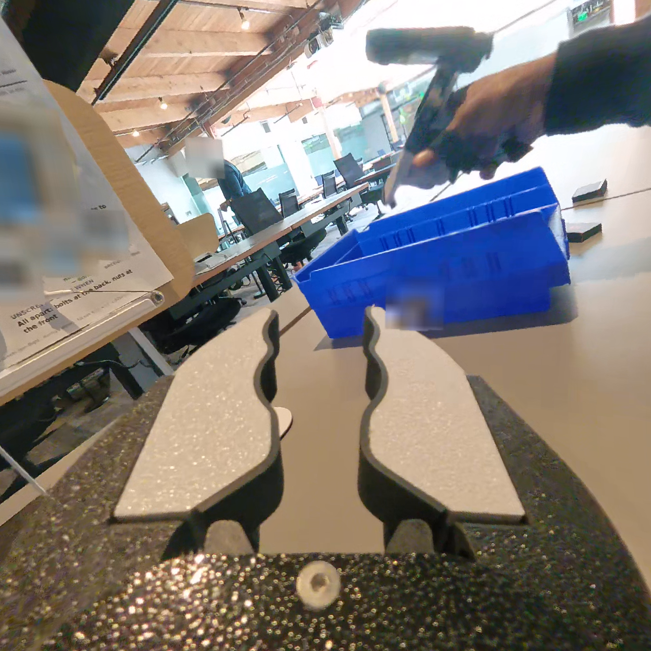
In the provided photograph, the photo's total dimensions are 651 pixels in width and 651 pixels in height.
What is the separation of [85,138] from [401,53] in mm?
330

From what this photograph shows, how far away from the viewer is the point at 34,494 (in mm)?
429

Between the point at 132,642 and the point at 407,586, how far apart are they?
3.5cm

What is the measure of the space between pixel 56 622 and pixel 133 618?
0.01 metres

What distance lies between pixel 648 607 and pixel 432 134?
16.21 inches

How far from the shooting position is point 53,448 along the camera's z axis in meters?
2.69

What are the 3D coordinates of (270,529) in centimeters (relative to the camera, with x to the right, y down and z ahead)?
(-3.8, 14.5, 24.4)

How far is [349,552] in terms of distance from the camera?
0.21m

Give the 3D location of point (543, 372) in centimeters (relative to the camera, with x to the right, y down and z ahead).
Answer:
(17.3, 3.8, 28.1)

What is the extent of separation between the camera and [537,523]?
2.30 inches

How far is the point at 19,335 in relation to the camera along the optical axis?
291 millimetres

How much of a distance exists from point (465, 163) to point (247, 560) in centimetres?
42.9

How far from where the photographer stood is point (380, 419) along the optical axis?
0.08 metres

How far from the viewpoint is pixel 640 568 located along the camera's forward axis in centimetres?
15.1

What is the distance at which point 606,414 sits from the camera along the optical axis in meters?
0.23

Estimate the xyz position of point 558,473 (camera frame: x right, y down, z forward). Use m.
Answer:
(0.045, 0.029, 0.067)

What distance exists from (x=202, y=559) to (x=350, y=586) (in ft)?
0.07

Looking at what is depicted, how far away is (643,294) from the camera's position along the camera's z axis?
0.32 meters
